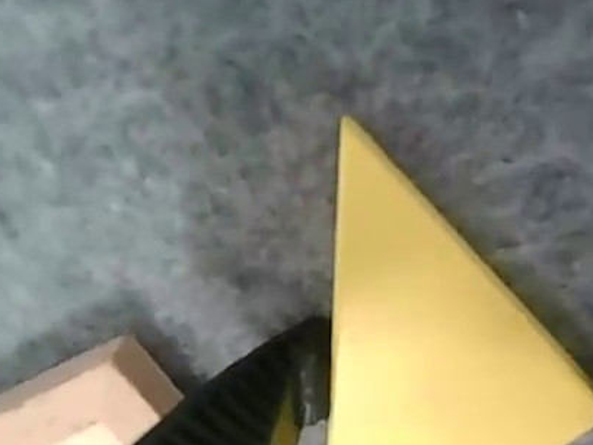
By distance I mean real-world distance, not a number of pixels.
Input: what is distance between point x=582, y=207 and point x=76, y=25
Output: around 7.8 cm
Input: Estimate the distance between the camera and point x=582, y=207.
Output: around 9.8 cm
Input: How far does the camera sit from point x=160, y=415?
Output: around 11.4 cm
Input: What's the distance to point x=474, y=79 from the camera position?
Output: around 9.2 cm
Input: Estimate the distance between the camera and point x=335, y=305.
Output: around 10.7 cm
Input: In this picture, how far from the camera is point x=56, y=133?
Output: around 10.5 cm
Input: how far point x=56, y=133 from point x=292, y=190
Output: around 3.6 cm
